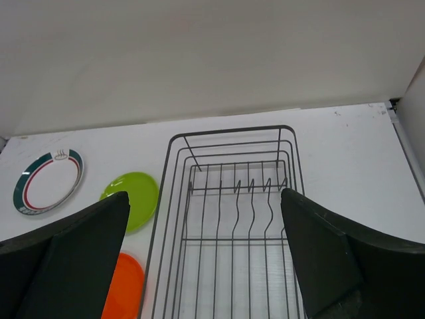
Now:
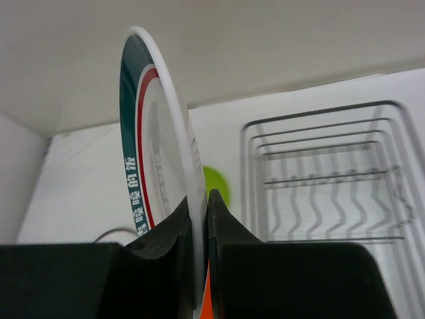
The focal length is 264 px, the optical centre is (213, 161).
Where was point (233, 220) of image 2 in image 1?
on the gripper
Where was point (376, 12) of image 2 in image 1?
[283, 58]
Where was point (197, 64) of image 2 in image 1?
[144, 84]
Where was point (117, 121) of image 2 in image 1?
[75, 129]
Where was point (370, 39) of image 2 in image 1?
[284, 79]
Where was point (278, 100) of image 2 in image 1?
[214, 122]
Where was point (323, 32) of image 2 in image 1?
[245, 68]
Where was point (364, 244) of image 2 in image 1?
[262, 245]
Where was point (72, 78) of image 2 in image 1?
[31, 85]
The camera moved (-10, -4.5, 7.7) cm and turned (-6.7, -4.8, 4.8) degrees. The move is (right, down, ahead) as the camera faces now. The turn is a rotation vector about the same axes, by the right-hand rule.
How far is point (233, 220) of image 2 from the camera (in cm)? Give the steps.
Match in image 1: it moves with the camera, so can't triangulate
Depth ≈ 9.6 cm
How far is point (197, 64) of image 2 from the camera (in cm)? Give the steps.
Match in image 1: (144, 84)
Lens distortion: small
Corrected for the turn = (144, 84) rotated by (6.7, 4.8, -4.8) degrees = (157, 56)
Shift in x = 157 − 197 = -40 px
Pixels from centre = 157 − 213 = -56 px
Depth = (focal length × move right − pixels from centre × move ahead) ÷ shift = (264 × (-10) − (-56) × 7.7) ÷ (-40) = (-2640 − (-431.2)) ÷ (-40) = -2208.8 ÷ (-40) = 55.2 cm
